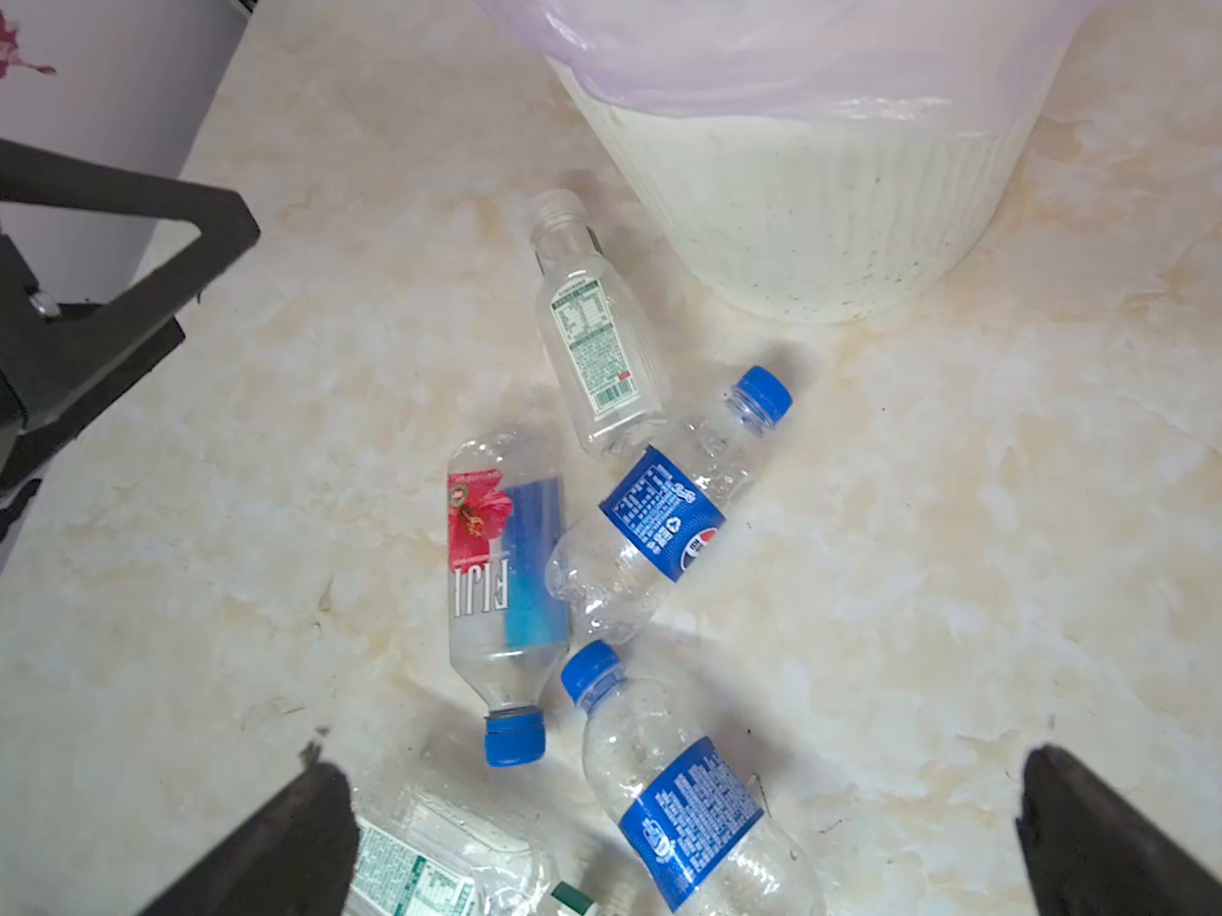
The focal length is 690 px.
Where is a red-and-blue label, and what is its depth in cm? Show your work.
Location: (655, 508)
Edge pixels: (624, 476), (701, 550)
Size in the image = √((701 − 624)² + (550 − 476)²) = 107 px
Actual size ≈ 5.3 cm
Depth = focal length × actual size / size in the image = 690 × 5.3 / 107 = 34.2 cm
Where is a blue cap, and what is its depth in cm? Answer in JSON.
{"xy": [512, 742], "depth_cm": 34.8}
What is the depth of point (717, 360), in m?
0.42
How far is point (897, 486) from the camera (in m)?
0.37
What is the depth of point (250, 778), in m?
0.42
